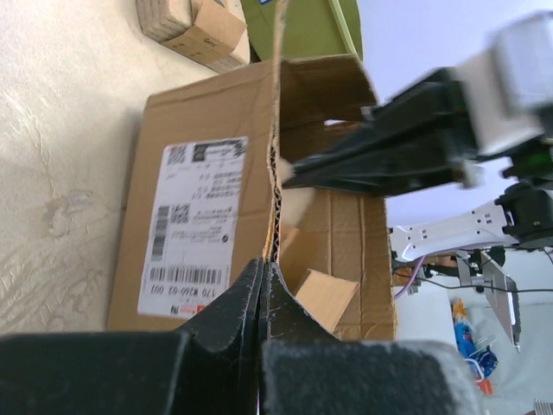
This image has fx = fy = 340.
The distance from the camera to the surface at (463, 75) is 21 centimetres.
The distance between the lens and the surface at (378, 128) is 23 centimetres.
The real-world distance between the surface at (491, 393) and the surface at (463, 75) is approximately 311 centimetres.
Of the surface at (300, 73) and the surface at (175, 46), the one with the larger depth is the surface at (175, 46).
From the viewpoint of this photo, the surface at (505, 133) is 19 centimetres away.
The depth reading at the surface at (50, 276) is 22 centimetres.
